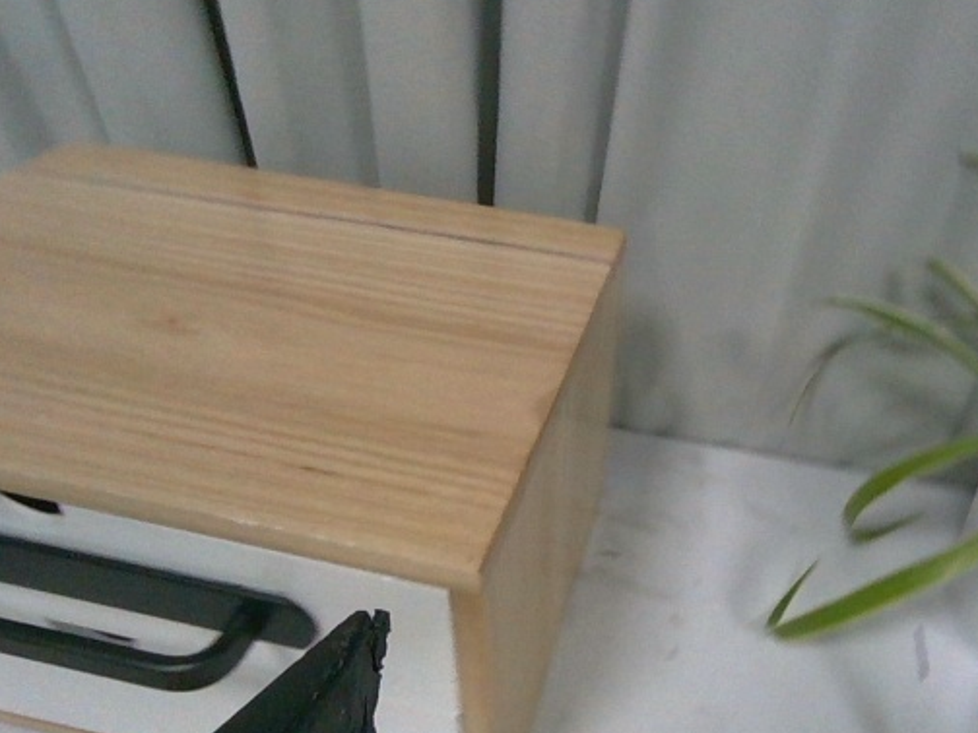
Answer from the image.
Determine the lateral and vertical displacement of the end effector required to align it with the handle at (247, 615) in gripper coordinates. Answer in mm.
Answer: In the gripper's own frame, pointing the fingers straight at the handle at (247, 615) calls for a shift of 134 mm left and 117 mm down.
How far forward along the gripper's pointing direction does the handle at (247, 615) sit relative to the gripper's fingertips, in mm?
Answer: Still 127 mm.
